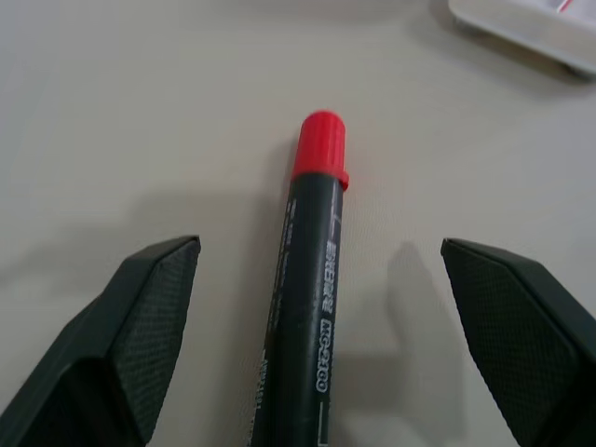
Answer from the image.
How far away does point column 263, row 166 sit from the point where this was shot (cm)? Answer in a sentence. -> The estimated depth of point column 263, row 166 from the camera is 13.3cm.
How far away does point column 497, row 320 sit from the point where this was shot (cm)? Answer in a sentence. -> The estimated depth of point column 497, row 320 from the camera is 7.5cm.
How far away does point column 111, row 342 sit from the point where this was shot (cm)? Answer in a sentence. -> The estimated depth of point column 111, row 342 from the camera is 5.7cm.
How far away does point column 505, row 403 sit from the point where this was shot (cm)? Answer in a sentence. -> The estimated depth of point column 505, row 403 from the camera is 7.2cm.
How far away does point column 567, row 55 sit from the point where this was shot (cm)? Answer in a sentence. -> The estimated depth of point column 567, row 55 from the camera is 14.7cm.
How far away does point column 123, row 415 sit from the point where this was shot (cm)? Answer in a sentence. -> The estimated depth of point column 123, row 415 from the camera is 6.2cm.
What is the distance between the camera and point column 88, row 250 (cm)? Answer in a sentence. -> The z-distance from the camera to point column 88, row 250 is 11.5cm.
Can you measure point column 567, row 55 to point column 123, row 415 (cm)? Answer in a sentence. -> The direct distance between point column 567, row 55 and point column 123, row 415 works out to 19.2cm.
